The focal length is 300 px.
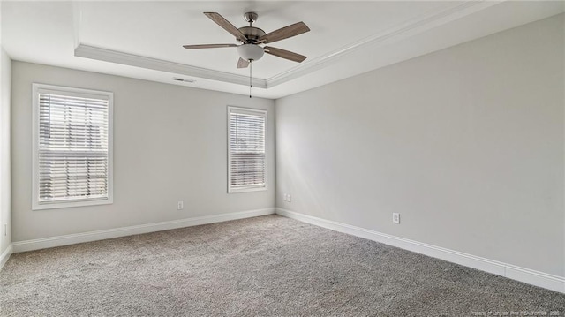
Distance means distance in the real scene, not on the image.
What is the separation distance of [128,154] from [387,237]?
3.92 m

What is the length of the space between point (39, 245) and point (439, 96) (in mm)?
5286

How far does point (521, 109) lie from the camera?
2826 mm

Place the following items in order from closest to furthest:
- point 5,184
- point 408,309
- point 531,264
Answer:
point 408,309, point 531,264, point 5,184

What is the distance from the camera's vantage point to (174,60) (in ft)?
13.5

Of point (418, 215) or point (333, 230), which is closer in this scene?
point (418, 215)

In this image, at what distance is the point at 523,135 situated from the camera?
2.82 metres

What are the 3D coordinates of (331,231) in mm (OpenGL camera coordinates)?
(773, -1155, -4676)

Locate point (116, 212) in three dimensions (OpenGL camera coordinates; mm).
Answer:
(-2442, -794, -4375)

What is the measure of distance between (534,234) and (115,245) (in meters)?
4.74

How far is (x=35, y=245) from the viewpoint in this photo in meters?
3.79

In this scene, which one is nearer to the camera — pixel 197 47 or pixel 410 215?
pixel 197 47

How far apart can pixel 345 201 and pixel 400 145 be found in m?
1.26

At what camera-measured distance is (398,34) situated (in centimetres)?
316

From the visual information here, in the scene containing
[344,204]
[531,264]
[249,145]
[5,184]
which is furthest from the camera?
[249,145]

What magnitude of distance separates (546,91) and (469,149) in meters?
0.81

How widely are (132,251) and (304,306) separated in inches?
97.4

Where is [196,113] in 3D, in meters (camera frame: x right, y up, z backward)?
(-1.48, 0.78, -5.11)

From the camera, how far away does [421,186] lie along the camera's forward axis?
3.63 metres

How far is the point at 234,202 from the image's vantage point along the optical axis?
5.55 metres

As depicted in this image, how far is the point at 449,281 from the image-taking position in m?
2.82

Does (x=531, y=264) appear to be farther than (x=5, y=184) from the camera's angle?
No

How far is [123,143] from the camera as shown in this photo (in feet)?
14.5
